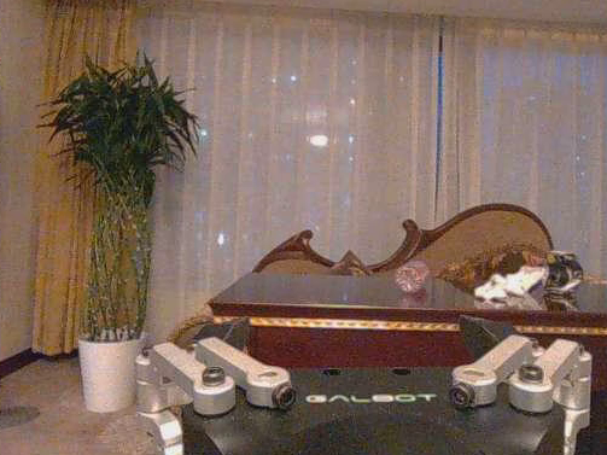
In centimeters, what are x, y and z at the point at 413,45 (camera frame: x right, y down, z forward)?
(75.8, -125.8, 321.2)

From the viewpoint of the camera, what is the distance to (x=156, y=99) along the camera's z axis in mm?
2315

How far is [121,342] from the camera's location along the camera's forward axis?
2.497 meters

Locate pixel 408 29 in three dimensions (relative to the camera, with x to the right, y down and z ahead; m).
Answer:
(0.726, -1.368, 3.214)

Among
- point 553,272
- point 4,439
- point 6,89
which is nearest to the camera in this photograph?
point 553,272

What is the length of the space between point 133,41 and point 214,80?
0.569 m

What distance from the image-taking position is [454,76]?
3236mm

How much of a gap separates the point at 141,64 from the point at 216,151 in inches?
29.76

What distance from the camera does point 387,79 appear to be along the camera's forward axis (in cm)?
321.1

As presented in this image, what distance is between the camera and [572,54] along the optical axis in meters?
3.227

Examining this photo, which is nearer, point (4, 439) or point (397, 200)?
point (4, 439)

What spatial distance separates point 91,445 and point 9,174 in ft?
5.515

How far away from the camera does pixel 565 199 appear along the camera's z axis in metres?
3.205

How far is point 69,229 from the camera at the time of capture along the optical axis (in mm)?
3107

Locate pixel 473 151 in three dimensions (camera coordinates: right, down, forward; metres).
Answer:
(1.184, -0.529, 3.235)

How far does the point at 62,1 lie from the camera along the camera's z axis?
312.1 cm

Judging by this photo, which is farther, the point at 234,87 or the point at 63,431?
the point at 234,87

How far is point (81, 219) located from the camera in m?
3.128

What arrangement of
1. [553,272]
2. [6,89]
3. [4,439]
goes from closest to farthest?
1. [553,272]
2. [4,439]
3. [6,89]

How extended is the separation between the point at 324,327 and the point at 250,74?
2.667m

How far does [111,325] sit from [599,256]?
3134 millimetres

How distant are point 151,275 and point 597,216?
309.1 centimetres

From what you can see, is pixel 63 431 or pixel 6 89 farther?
pixel 6 89
